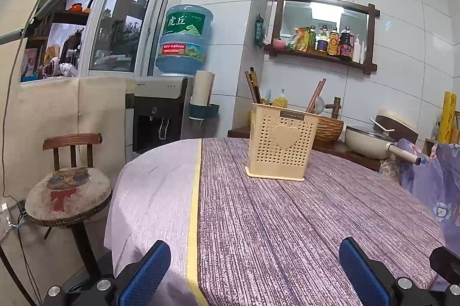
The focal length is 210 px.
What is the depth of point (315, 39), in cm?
109.9
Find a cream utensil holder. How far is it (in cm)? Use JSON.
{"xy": [282, 135], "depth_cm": 41.9}
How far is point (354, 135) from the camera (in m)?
0.923
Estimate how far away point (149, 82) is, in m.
0.839
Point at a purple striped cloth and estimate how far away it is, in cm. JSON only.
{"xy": [274, 282], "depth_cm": 18.5}
